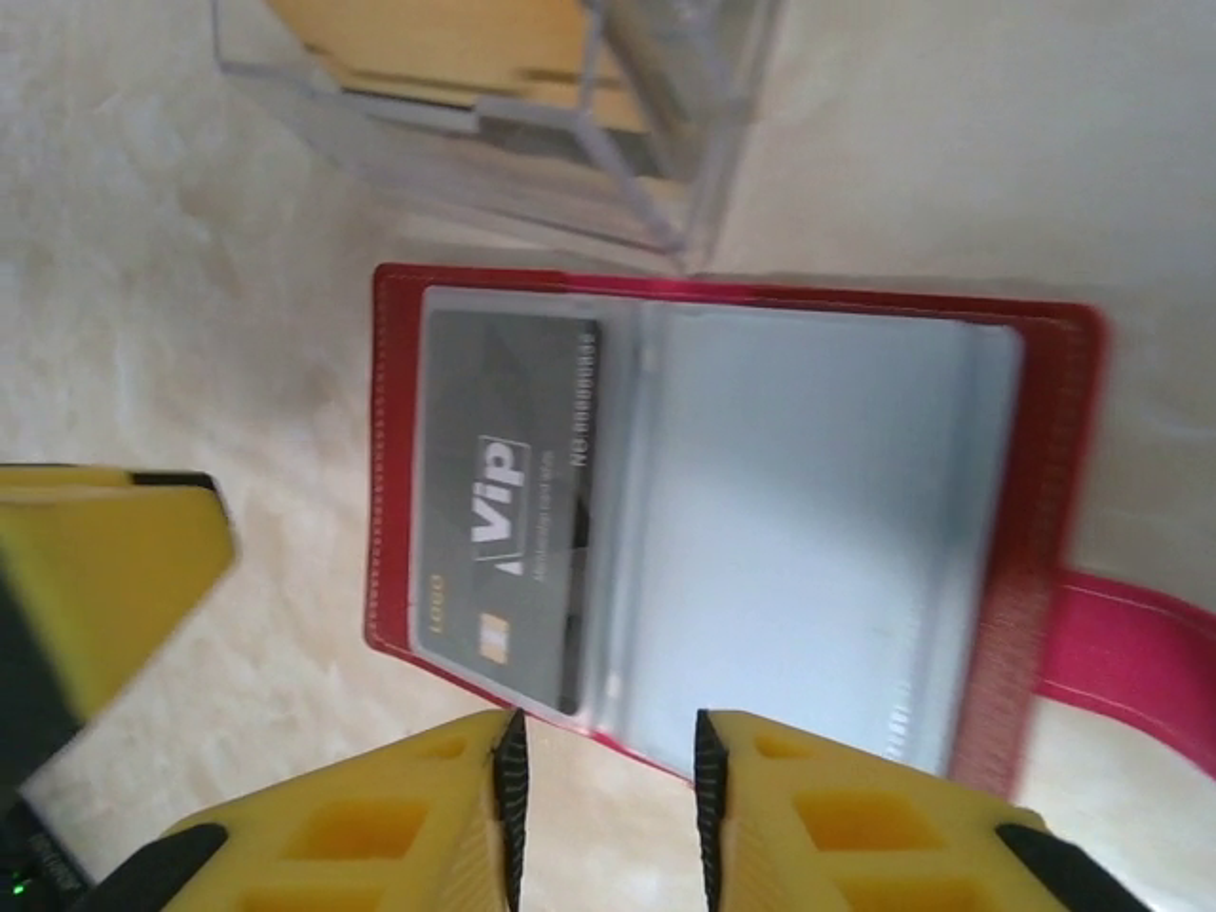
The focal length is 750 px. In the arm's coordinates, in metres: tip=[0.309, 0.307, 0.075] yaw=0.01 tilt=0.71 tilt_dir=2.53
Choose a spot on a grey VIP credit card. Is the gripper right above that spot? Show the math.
Grey VIP credit card: at (506, 506)
Where the gripper would land: (778, 641)
Error right in the picture: about -0.065 m
Error up in the picture: about 0.022 m
Picture right, in the arm's axes = (cos(yaw), sin(yaw)) = (cos(0.01), sin(0.01)) = (1.000, 0.010)
Picture up, in the arm's axes = (-sin(yaw), cos(yaw)) = (-0.010, 1.000)
Move = error right * picture right + error up * picture up = -0.065 * (1.000, 0.010) + 0.022 * (-0.010, 1.000) = (-0.065, 0.021) m
New position = tip + move = (0.309, 0.307) + (-0.065, 0.021) = (0.244, 0.328) m
Length of the move = sqrt((-0.065)^2 + 0.021^2) = 0.068 m
Lined up (within 0.02 m)? 0.068 >= 0.02, so no
